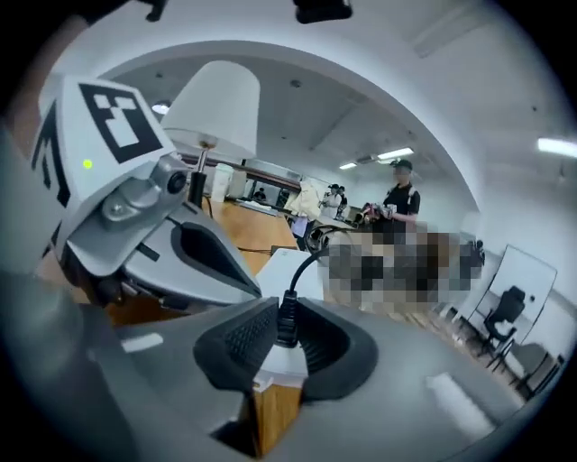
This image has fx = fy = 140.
**Could you tell me how far apart the surface at (251,318) and the surface at (253,142) really are (millimetres)? Answer in a sentence.**
They're about 273 mm apart.

**Find the depth of the surface at (333,325). In millimetres, please. Answer in a sentence.**
The camera is 64 mm from the surface at (333,325).

**Please give distance of the small black moulded plug located at (287,310) from the surface at (194,122). In millimetres, please. Tell me briefly.**
262 mm

